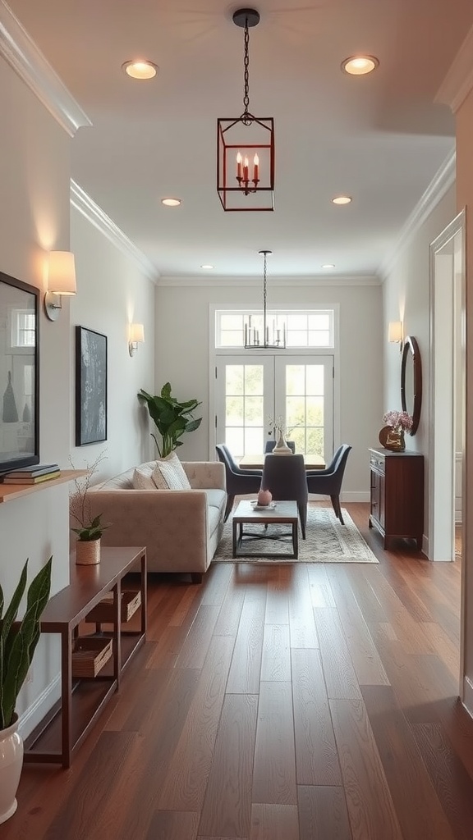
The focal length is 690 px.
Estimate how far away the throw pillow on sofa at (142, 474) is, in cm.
546.1
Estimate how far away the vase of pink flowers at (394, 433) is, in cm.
643.0
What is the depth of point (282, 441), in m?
7.375
